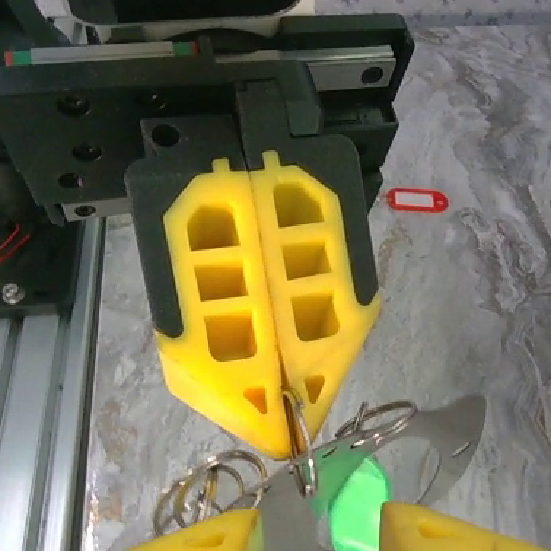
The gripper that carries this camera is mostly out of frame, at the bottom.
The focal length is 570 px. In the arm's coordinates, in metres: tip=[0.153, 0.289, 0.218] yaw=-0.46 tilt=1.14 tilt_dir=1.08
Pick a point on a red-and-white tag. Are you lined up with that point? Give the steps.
Red-and-white tag: at (404, 200)
Going straight down, the gripper lands: below the picture
Gap right in the picture ≈ 0.082 m
Gap up in the picture ≈ 0.324 m
Picture right, in the arm's axes = (cos(yaw), sin(yaw)) = (cos(-0.46), sin(-0.46)) = (0.896, -0.444)
Picture up, in the arm's axes = (-sin(yaw), cos(yaw)) = (0.444, 0.896)
Move = gap right × picture right + gap up × picture up = 0.082 × (0.896, -0.444) + 0.324 × (0.444, 0.896) = (0.217, 0.254) m
Goal = tip + move = (0.153, 0.289) + (0.217, 0.254) = (0.370, 0.543) m
Length of the move = √(0.217² + 0.254²) = 0.334 m
Lined up (within 0.02 m)? 0.334 ≥ 0.02, so no
